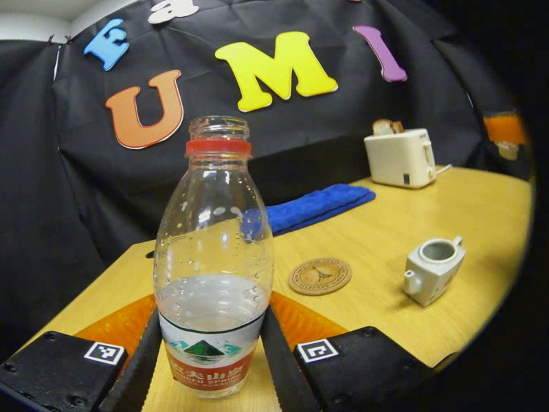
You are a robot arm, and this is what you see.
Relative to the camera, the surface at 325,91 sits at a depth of 0.567 meters.
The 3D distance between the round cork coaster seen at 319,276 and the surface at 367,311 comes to 0.090 meters.
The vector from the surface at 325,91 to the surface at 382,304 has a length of 0.621 meters.
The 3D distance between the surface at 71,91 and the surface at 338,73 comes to 0.947 meters.
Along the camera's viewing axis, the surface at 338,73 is 0.559 meters out.
